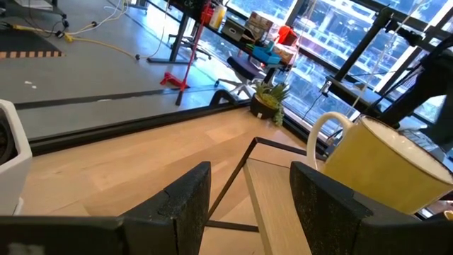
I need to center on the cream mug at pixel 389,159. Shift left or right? Right.
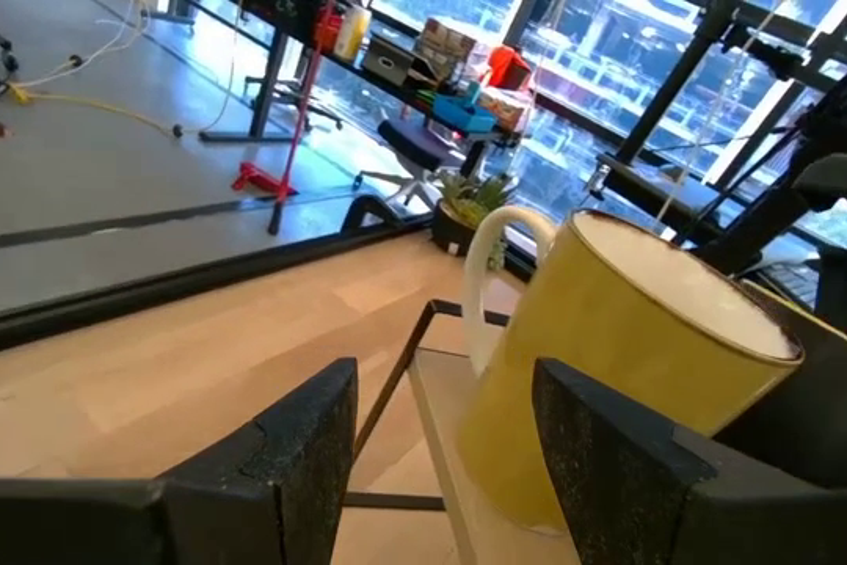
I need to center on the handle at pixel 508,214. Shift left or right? Right.
